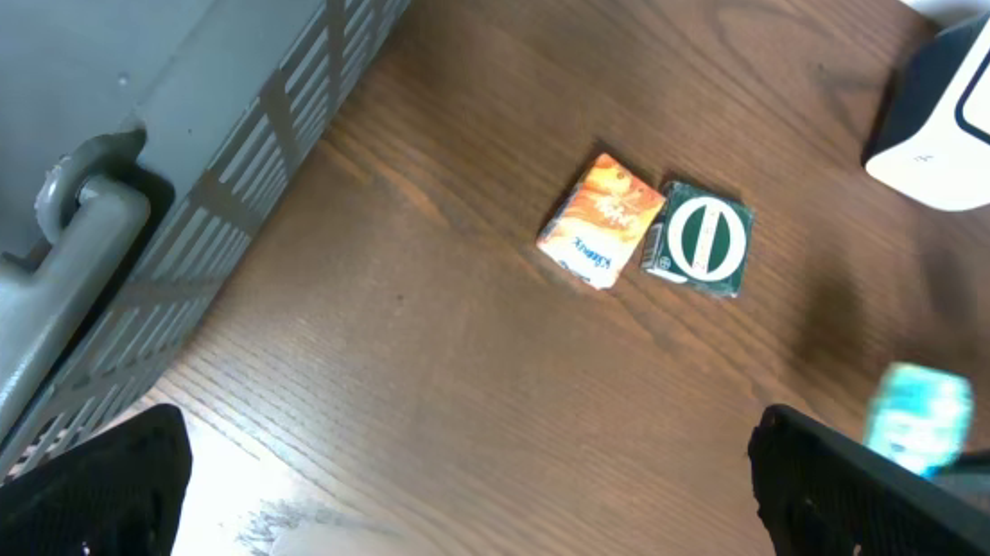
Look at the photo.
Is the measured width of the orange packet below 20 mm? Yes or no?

no

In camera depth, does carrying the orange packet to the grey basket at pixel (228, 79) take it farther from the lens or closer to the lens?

closer

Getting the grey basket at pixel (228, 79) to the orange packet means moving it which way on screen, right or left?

right

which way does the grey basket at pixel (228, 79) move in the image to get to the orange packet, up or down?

down

